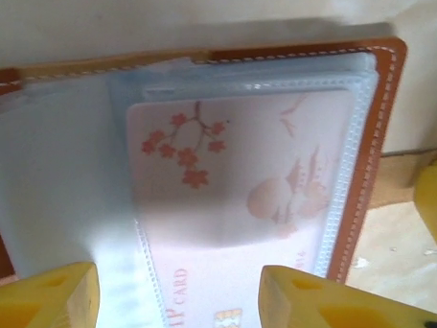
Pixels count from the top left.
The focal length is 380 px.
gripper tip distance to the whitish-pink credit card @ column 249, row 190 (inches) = 1.1
